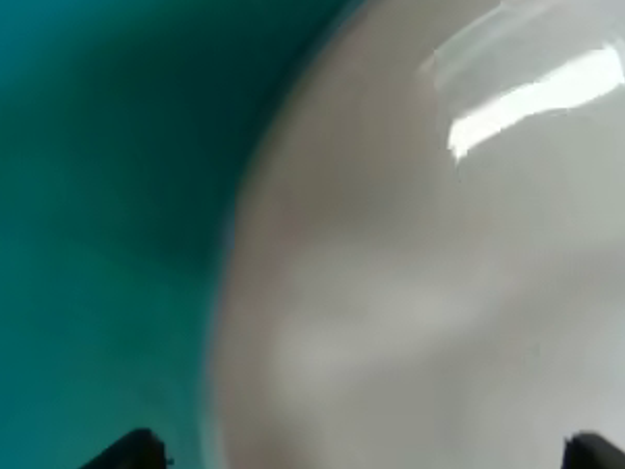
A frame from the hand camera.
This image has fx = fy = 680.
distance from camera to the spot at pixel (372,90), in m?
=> 0.124 m
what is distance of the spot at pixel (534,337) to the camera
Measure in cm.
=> 13.3 cm
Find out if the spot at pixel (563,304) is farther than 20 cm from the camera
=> no
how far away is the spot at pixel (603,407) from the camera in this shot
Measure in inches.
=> 5.3 in
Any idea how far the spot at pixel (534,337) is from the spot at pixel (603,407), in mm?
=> 22 mm
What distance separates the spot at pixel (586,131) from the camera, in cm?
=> 12.5 cm
